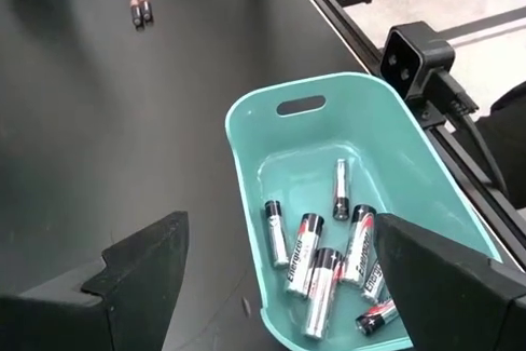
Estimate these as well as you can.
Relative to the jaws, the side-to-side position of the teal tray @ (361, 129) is 6.6 cm to the right.
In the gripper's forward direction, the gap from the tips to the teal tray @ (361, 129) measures 14.0 cm.
